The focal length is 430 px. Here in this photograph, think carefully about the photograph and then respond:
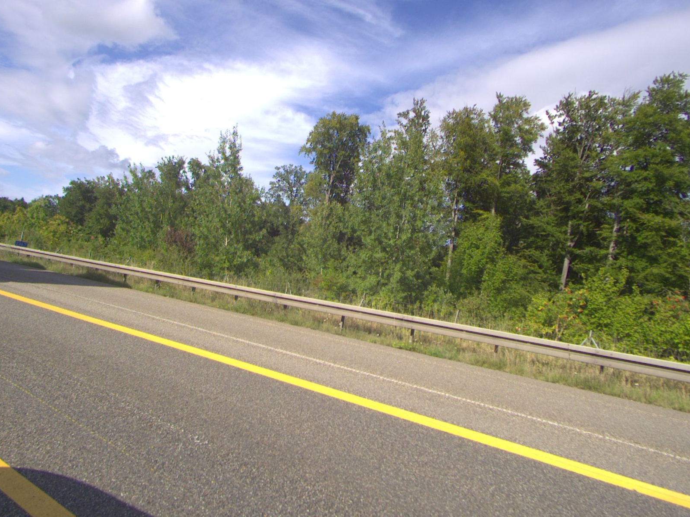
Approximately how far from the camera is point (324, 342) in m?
9.13

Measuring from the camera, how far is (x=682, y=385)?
8211 millimetres

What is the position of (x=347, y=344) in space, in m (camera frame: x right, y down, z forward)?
(0.06, 1.81, 9.25)

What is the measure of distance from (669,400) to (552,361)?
80.0 inches

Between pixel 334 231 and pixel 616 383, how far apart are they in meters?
19.0

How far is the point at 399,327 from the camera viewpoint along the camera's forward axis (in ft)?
37.9

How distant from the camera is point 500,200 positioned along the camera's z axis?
53.8 m

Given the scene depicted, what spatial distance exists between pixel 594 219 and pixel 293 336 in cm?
5613

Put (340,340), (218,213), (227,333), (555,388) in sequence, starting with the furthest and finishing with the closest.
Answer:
(218,213) → (340,340) → (227,333) → (555,388)

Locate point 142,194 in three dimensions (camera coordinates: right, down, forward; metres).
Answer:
(-18.05, -5.49, 37.12)

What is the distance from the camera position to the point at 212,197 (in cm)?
3141

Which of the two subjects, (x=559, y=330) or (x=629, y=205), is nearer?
(x=559, y=330)

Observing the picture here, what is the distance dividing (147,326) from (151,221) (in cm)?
3056

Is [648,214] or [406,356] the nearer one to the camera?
[406,356]

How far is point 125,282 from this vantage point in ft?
50.7

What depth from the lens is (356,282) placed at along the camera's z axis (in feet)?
73.9

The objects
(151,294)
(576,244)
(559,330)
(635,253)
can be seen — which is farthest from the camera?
(576,244)

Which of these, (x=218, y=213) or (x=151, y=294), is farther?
(x=218, y=213)

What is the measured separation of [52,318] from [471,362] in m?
8.36

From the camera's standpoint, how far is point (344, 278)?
2630 cm

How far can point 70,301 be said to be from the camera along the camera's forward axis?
32.4 ft

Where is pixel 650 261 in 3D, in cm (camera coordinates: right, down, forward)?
(2798, 33, 4053)

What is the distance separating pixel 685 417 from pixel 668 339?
10.4m
